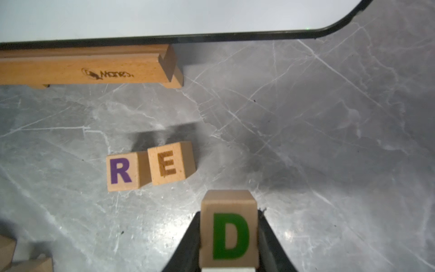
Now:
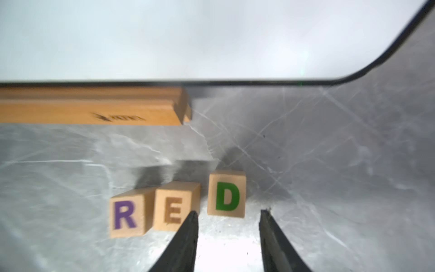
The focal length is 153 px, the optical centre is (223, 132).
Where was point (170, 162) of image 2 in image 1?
[164, 127]
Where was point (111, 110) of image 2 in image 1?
[101, 66]
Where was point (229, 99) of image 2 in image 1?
[221, 65]
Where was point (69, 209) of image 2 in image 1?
[72, 172]
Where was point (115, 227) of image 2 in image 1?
[112, 182]
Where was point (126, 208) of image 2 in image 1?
[121, 165]
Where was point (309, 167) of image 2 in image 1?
[298, 130]
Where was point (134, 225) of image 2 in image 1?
[129, 180]
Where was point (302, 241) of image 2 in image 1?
[289, 200]
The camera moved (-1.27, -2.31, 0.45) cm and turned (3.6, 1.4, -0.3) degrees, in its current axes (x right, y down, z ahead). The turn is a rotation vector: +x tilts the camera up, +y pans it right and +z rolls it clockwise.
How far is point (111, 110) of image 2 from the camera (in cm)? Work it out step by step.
Match in image 1: (101, 66)
Lens distortion: small
With the camera's turn undone = (101, 66) rotated by (-3.6, -1.4, 0.3) degrees = (98, 75)
Shift in y = 75 - 110 = -35 px
Pixels from centre = 75 - 132 = -57 px
Depth = (focal length * move down - pixels from centre * move ahead) / shift = (153 * (-2.31) - (-57) * 0.45) / (-35) = (-353.43 - (-25.65)) / (-35) = -327.78 / (-35) = 9.4 cm
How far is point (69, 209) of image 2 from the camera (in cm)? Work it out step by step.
Match in image 1: (72, 172)
Lens distortion: small, but non-square pixels can throw off triangulation
Estimated depth ~ 15.5 cm
